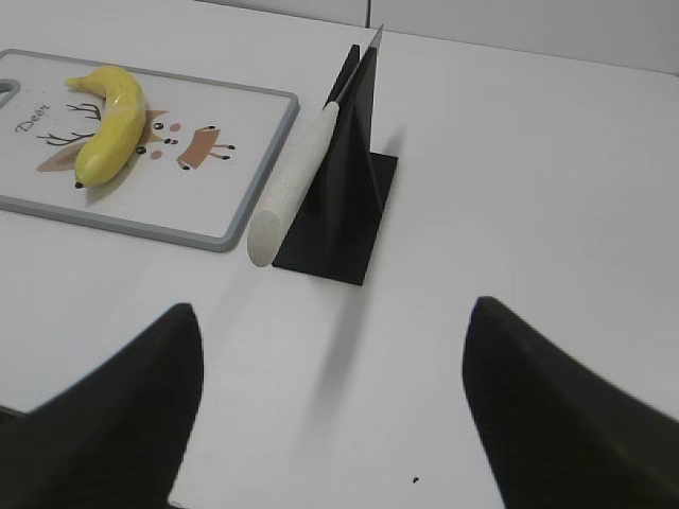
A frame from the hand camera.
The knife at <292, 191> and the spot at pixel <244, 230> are 18.5 centimetres apart.
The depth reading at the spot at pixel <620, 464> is 6.2 centimetres.
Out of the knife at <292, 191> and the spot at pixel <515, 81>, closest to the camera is the knife at <292, 191>.
